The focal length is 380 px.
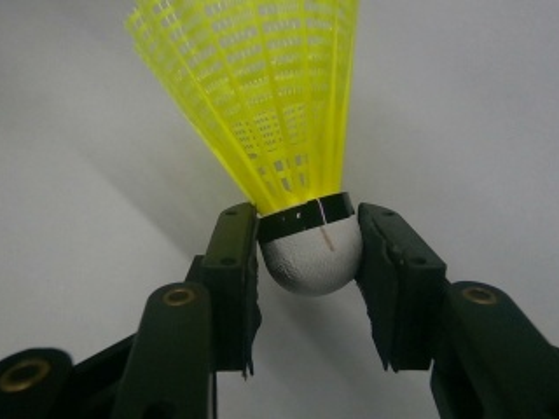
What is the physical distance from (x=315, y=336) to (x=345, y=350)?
11 mm

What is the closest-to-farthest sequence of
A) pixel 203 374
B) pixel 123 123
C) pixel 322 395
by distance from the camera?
pixel 203 374 → pixel 322 395 → pixel 123 123

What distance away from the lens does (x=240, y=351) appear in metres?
0.07

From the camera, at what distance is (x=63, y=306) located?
0.13 metres

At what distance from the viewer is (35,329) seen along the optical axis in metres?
0.13

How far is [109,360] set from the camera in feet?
0.20

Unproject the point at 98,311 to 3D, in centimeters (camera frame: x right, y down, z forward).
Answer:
(-6.2, 3.5, 13.0)

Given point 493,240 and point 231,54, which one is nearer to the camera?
point 231,54

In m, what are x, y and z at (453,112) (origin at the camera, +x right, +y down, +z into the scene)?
(0.074, -0.041, 0.162)

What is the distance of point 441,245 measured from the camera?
0.14 m

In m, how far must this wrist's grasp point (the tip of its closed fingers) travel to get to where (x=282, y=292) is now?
0.03

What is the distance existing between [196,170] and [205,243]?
3.0cm

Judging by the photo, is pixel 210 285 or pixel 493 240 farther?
pixel 493 240

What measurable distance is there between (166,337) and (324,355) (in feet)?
0.28

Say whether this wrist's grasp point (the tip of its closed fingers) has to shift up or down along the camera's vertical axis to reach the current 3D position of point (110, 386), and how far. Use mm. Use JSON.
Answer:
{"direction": "down", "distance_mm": 22}

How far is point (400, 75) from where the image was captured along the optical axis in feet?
0.55

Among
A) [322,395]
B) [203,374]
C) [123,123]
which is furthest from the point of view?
[123,123]

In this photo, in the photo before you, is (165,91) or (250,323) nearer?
(250,323)

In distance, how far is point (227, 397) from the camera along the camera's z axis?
123 mm

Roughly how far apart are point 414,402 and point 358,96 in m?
0.12

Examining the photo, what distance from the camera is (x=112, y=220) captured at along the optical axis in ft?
0.46

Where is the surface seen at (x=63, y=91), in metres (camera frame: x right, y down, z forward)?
(-0.091, -0.050, 0.157)

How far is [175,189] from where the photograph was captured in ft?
0.48

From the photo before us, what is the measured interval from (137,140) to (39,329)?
7.6cm

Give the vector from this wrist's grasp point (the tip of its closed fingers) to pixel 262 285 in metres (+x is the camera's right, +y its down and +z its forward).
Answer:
(-0.013, 0.021, 0.022)

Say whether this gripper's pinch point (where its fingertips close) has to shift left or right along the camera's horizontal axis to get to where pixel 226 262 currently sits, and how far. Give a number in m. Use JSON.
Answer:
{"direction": "left", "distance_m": 0.017}

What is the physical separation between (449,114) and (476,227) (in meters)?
0.05
